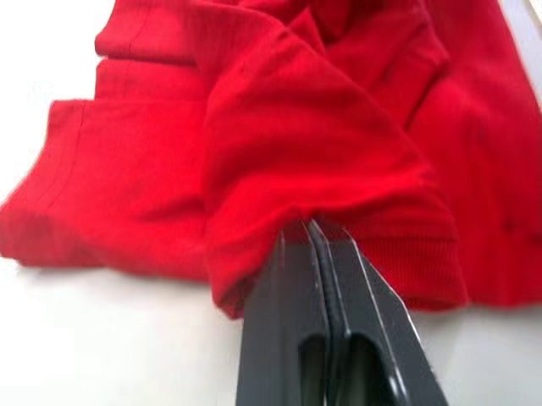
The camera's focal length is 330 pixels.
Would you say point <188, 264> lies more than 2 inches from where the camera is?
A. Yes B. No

A.

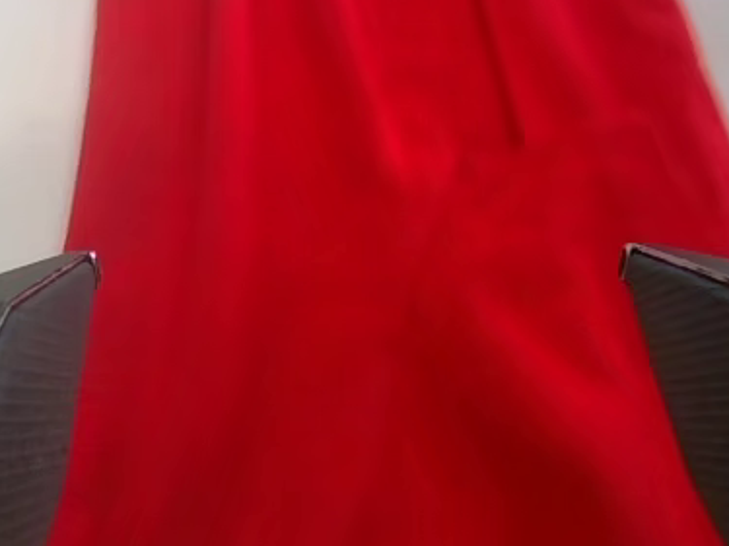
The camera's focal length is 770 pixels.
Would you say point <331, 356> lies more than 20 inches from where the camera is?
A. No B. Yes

A.

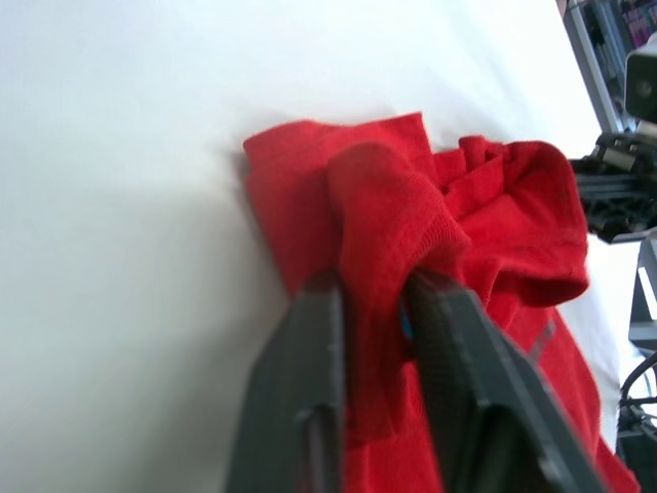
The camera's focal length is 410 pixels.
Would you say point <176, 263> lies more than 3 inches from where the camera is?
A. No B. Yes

B.

